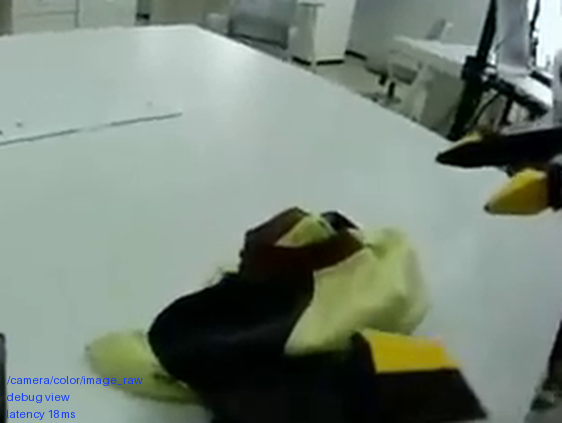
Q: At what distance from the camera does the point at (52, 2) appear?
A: About 1848 mm from the camera.
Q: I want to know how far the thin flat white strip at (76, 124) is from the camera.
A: Around 489 mm.
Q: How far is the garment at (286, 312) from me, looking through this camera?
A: Depth: 238 mm.
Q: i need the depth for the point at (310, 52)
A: It's 3789 mm away.
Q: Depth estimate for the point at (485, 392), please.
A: Around 292 mm.
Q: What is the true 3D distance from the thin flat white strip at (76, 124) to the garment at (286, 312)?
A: Somewhere around 406 mm.
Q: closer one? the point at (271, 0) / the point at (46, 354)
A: It's the point at (46, 354).
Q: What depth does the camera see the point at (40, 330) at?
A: About 241 mm.
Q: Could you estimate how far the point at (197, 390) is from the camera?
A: It's roughly 215 mm from the lens.
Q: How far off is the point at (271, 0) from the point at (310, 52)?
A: 1198 mm
